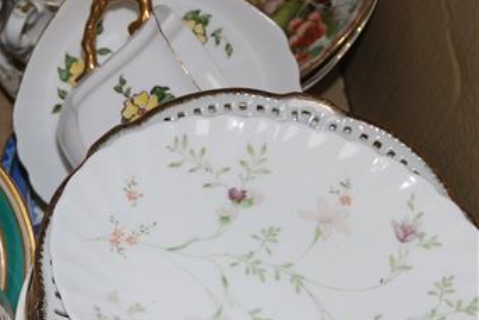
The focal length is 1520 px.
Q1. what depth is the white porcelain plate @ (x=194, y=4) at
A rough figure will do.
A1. 34 in

